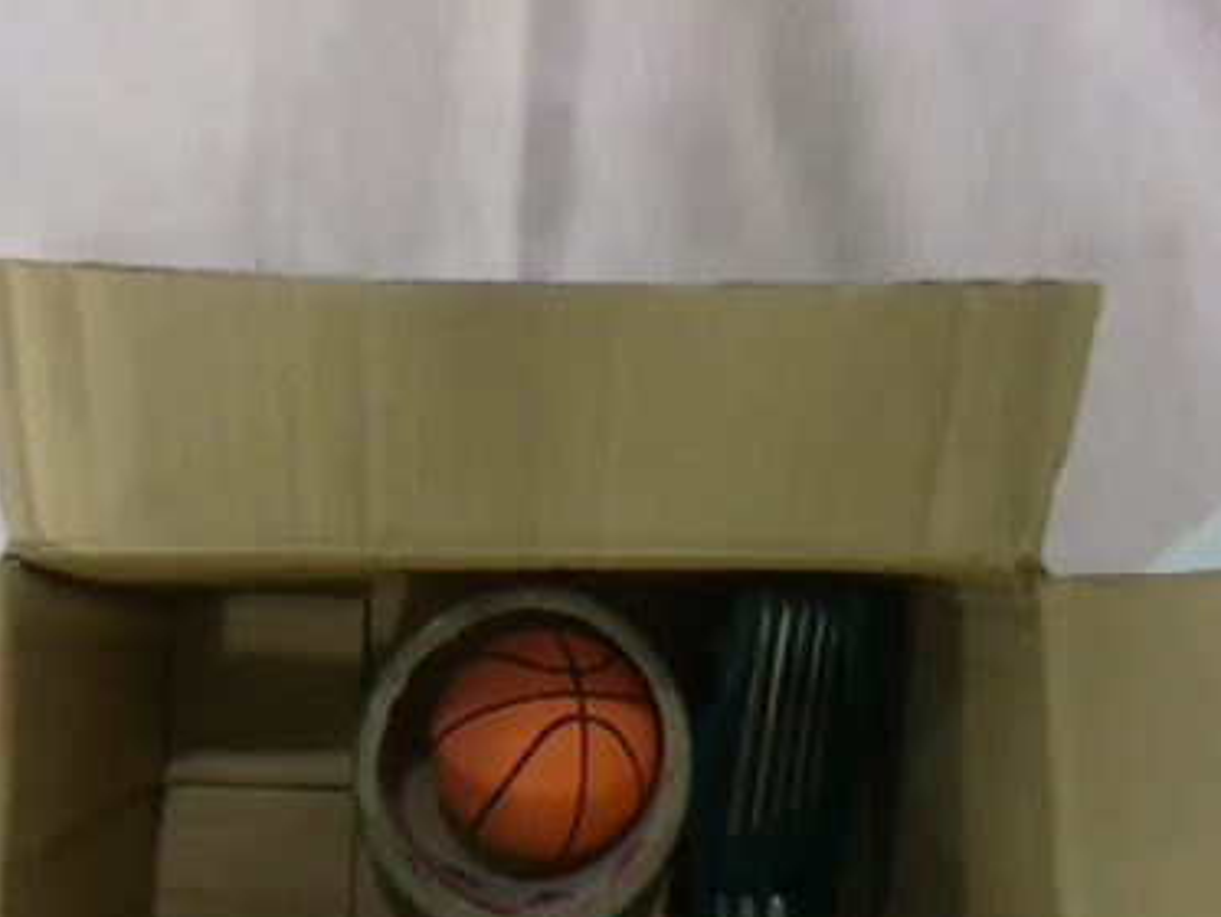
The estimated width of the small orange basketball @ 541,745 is six centimetres.
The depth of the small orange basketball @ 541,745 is thirty-six centimetres.
